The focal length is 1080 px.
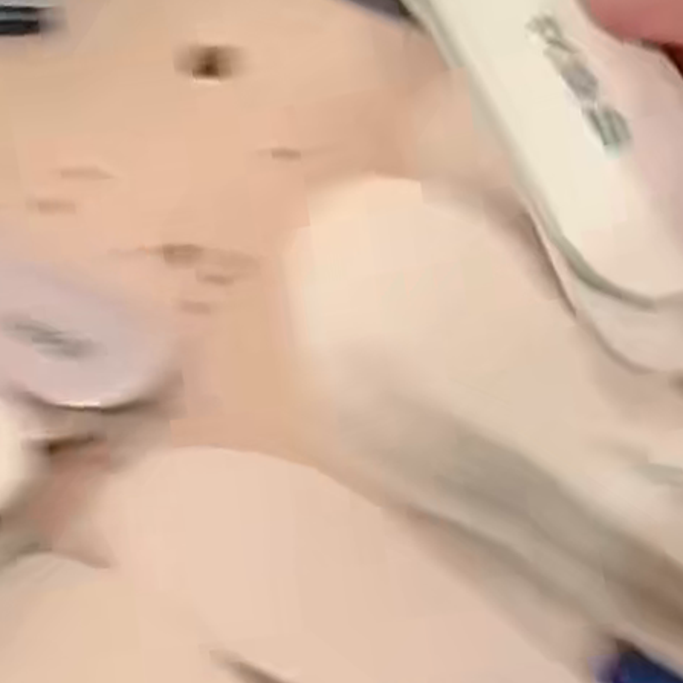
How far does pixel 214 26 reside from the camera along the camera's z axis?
2.058 ft

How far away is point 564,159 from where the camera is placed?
0.992ft

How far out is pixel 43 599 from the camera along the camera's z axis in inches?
15.94

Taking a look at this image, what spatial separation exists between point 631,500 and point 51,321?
0.26 meters

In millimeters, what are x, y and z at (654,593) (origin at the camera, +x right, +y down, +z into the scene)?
(115, 95, 413)

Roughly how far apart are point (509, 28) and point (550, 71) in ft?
0.05

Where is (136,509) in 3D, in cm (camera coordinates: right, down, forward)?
(-8.4, 6.9, 43.4)

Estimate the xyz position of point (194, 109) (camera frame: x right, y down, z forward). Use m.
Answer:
(-0.080, -0.123, 0.592)

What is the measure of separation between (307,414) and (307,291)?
2.58 inches

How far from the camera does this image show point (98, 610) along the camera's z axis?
404 mm

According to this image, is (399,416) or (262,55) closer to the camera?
(399,416)

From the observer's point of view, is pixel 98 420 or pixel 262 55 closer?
pixel 98 420

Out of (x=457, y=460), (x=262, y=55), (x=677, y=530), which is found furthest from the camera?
(x=262, y=55)

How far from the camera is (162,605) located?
1.328ft

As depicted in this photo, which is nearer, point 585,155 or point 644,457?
point 585,155

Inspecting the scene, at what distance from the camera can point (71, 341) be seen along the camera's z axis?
48.6 centimetres

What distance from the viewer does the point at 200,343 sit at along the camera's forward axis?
497mm

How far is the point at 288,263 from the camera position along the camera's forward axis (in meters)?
0.52

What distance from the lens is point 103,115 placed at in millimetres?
594

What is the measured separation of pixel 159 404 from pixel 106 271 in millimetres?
79

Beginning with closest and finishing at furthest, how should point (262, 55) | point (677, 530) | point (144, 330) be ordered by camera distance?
1. point (677, 530)
2. point (144, 330)
3. point (262, 55)

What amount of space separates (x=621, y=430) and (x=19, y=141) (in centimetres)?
34.6

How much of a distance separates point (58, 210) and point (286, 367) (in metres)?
0.15
